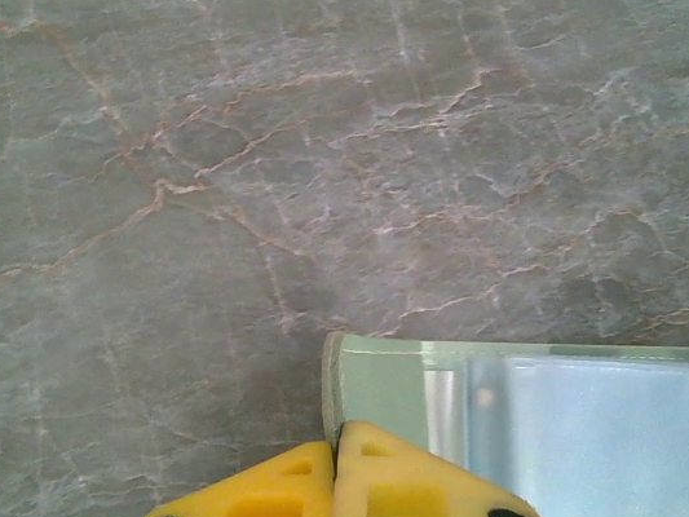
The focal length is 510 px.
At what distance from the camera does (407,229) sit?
0.512 feet

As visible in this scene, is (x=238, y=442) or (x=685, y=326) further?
(x=685, y=326)

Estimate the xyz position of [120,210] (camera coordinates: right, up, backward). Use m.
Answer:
(-0.066, 0.014, -0.147)

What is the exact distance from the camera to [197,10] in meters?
0.16

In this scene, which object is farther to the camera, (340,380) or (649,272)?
(649,272)

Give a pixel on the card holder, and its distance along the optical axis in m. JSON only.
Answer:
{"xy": [569, 432], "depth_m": 0.144}

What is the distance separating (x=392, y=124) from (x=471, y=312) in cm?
6.3

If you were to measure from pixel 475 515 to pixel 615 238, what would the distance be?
129mm

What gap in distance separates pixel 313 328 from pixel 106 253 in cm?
6.4

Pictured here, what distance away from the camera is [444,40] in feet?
0.55

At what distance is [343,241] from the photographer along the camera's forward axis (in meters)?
0.15

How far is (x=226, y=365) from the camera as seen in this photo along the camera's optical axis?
0.14 meters

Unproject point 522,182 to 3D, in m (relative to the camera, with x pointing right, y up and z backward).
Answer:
(0.056, 0.024, -0.162)

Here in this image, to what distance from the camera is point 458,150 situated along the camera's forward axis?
6.35 inches

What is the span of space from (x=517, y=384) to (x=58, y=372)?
13.0 centimetres

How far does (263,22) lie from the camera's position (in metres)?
0.16

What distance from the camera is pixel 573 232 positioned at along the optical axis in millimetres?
162
